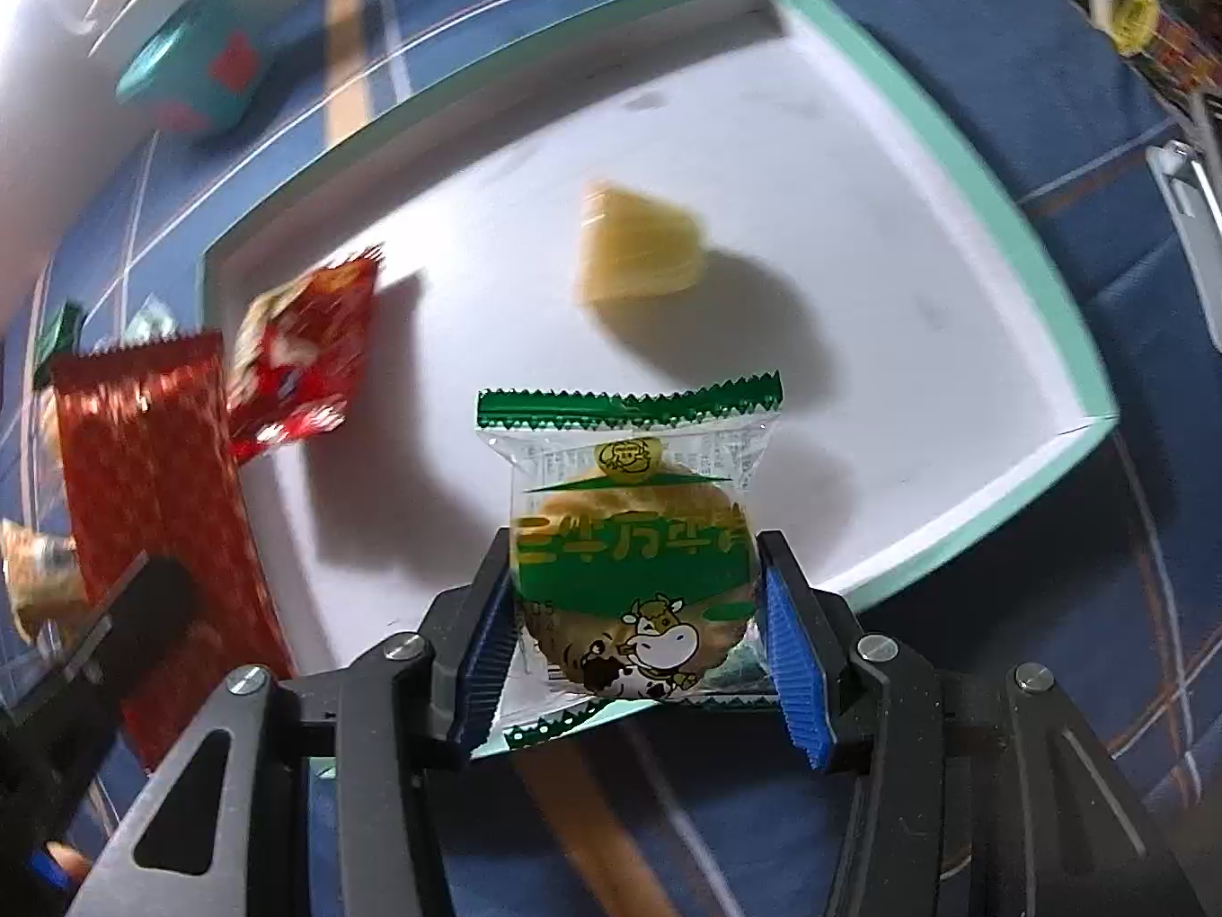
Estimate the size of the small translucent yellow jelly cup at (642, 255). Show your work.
Real size ≈ 3.1 cm
Edges: (639, 299), (647, 194)
Apparent size = √((647 − 639)² + (299 − 194)²) = 105 px
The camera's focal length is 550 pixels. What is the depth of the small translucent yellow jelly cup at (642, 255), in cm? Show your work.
Distance = focal length × real size / apparent size = 550 × 3.1 / 105 = 16.2 cm
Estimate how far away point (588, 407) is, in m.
0.11
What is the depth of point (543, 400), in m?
0.11
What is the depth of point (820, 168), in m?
0.17
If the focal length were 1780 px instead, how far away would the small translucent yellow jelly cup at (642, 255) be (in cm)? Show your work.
Distance = focal length × real size / apparent size = 1780 × 3.1 / 105 = 52.6 cm
